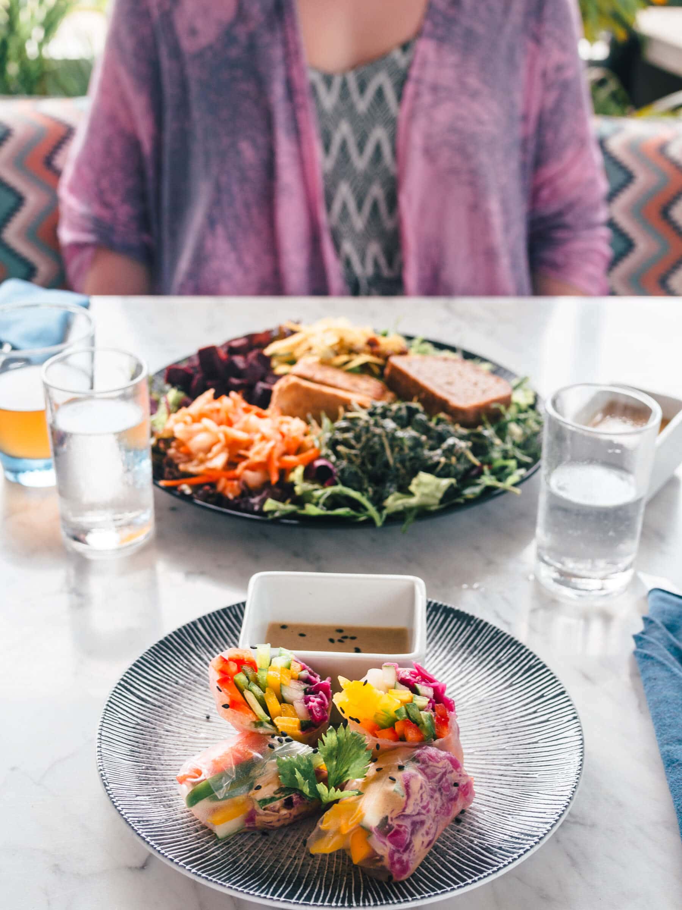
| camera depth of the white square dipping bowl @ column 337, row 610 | 816 millimetres. |
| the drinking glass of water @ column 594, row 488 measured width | 67 millimetres. |
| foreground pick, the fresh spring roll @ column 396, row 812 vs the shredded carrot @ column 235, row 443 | The fresh spring roll. |
